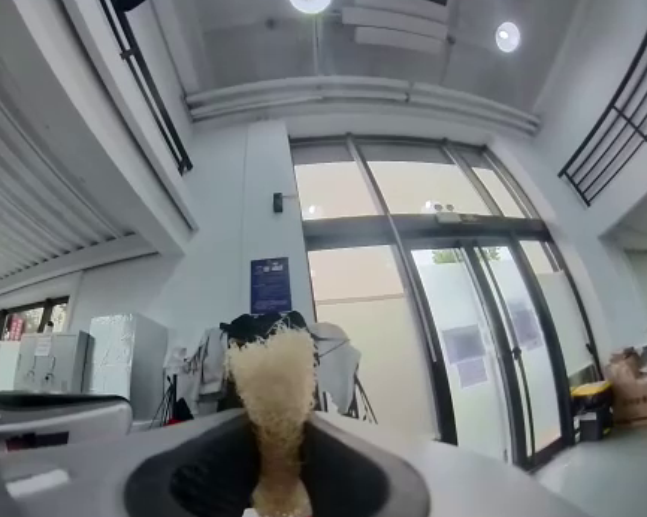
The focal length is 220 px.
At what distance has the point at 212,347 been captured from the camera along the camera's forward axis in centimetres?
106.0

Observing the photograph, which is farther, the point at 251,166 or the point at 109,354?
the point at 251,166

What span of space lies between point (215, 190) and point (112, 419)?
249.7 centimetres

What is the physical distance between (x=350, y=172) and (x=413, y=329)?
215.2 cm

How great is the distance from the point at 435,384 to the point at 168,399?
1976 mm

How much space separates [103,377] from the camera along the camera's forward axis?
0.828m

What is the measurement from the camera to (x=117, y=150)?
3.115 feet

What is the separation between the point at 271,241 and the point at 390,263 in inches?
47.94

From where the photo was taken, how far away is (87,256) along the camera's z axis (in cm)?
158.7

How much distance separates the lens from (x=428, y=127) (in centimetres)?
361.9

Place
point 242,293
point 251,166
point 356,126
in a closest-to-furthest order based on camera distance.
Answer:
point 242,293, point 251,166, point 356,126

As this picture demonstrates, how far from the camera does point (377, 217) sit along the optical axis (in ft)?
8.090

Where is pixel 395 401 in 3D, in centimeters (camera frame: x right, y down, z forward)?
(61.0, 110.1, 155.0)

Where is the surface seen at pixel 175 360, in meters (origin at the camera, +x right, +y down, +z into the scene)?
(-0.823, 0.558, 0.994)

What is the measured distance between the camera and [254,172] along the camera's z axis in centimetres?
235.7

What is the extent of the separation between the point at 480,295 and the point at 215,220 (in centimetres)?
272.4

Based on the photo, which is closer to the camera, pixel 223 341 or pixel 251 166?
pixel 223 341

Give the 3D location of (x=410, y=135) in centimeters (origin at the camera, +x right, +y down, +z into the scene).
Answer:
(151.6, -213.4, 371.5)

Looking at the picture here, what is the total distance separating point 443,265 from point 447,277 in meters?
0.141

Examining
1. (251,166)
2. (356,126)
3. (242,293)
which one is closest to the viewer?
(242,293)

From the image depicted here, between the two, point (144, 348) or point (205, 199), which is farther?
point (205, 199)

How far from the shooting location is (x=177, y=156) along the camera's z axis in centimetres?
215.8

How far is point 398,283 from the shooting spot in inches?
85.61
